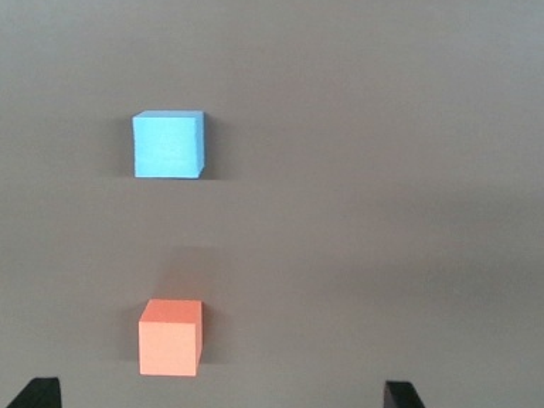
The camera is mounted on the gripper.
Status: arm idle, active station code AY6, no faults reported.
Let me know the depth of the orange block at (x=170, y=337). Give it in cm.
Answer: It's 58.2 centimetres away.
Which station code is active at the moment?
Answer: Station code AY6
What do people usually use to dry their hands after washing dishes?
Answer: A towel
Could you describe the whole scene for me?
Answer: A light blue block and an orange block sit on a plain grey-brown surface, with the blue one above the orange one in the view. The dark tips of a gripper show at the bottom edge, and the rest of the surface is empty.
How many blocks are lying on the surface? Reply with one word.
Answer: Two
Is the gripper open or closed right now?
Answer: The gripper is open.
